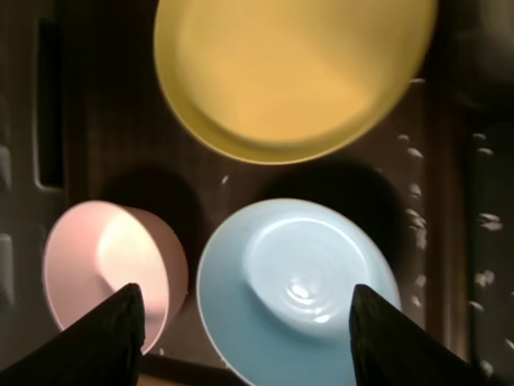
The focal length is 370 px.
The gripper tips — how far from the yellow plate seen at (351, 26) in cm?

Approx. 20.4 cm

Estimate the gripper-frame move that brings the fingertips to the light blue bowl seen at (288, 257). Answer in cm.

Right by 3.1 cm / down by 8.1 cm / forward by 13.6 cm

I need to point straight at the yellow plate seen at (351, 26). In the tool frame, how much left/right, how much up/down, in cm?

Right by 6.8 cm / up by 6.6 cm

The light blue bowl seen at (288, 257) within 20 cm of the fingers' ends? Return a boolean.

True

